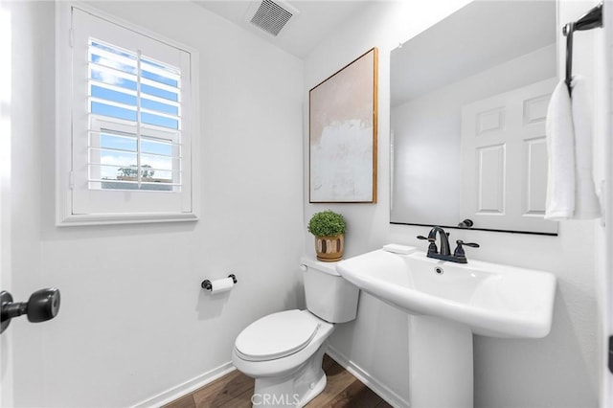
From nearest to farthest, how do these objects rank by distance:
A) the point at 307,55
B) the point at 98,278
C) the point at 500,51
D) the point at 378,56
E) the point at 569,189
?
the point at 569,189 < the point at 500,51 < the point at 98,278 < the point at 378,56 < the point at 307,55

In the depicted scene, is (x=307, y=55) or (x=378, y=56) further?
(x=307, y=55)

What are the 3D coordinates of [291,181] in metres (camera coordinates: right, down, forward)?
(-0.12, -0.18, 1.81)

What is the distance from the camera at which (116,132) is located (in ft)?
3.66

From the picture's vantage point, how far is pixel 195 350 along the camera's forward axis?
1356 mm

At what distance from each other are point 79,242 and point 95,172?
1.09 feet

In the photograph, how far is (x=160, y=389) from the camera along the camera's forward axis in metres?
1.25

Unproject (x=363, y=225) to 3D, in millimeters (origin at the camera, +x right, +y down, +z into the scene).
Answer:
(354, 134, 1412)

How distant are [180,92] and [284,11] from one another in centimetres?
82

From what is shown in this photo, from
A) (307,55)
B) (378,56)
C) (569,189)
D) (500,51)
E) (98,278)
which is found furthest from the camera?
(307,55)

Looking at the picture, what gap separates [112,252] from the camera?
3.69ft

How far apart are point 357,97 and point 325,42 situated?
61 cm

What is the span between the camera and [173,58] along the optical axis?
4.21 feet

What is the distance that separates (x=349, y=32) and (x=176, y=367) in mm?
2292

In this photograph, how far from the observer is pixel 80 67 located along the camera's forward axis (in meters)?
1.04

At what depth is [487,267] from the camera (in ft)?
2.78

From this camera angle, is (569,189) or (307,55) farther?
(307,55)

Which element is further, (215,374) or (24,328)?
(215,374)

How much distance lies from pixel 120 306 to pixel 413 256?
57.1 inches

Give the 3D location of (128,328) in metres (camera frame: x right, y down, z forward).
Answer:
(-0.91, 0.64, 1.17)

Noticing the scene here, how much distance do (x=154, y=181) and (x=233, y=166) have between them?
18.0 inches

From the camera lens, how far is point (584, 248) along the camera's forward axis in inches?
28.1

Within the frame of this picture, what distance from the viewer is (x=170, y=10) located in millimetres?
1292
